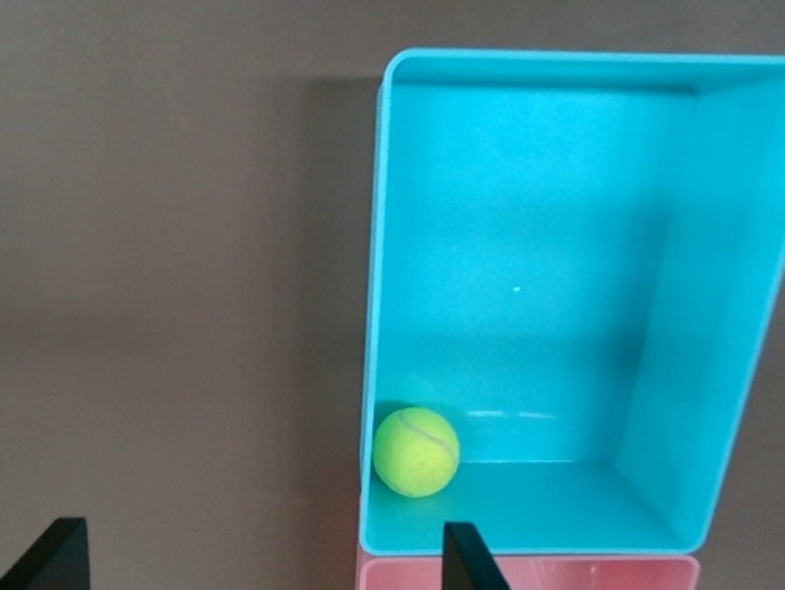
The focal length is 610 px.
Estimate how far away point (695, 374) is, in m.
0.423
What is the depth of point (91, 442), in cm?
48.3
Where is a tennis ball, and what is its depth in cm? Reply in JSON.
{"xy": [416, 446], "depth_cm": 44.4}
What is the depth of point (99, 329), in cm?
45.0
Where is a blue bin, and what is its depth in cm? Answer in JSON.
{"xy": [585, 212], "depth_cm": 43.0}
